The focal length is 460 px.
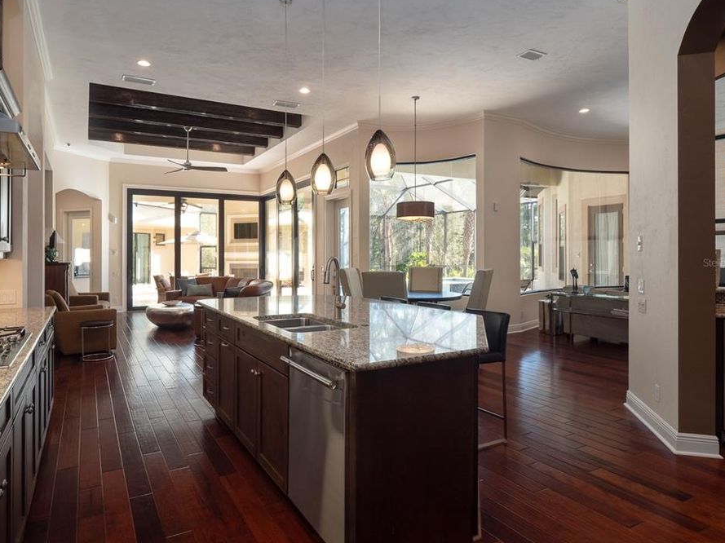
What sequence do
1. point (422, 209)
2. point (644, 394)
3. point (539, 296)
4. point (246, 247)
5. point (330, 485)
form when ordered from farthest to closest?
point (246, 247) > point (539, 296) > point (422, 209) > point (644, 394) > point (330, 485)

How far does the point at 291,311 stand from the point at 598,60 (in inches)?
173

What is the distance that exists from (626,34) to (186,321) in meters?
7.09

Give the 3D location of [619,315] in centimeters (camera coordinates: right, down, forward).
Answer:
(329, 57, 593)

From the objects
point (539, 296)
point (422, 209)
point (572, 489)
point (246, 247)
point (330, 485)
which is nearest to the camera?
point (330, 485)

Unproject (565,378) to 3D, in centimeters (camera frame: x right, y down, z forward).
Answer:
(208, 110, 476)

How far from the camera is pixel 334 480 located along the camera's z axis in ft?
6.24

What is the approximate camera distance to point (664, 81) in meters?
3.19

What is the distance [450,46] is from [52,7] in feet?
11.8

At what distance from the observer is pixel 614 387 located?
4444 mm

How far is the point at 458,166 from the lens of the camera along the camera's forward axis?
7415 millimetres

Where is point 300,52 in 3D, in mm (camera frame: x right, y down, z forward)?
(-648, -2284, 4738)

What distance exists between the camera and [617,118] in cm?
708

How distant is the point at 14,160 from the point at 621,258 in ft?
29.1

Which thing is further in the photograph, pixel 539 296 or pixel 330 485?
pixel 539 296

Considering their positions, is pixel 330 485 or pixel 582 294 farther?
pixel 582 294

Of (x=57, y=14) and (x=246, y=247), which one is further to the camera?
(x=246, y=247)

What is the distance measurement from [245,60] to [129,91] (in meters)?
2.18

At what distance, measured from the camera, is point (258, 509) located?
7.79ft

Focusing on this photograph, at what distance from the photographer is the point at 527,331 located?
7405 mm

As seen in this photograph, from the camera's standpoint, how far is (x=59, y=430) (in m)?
3.42

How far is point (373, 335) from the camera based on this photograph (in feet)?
7.71

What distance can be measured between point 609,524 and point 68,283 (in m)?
7.35
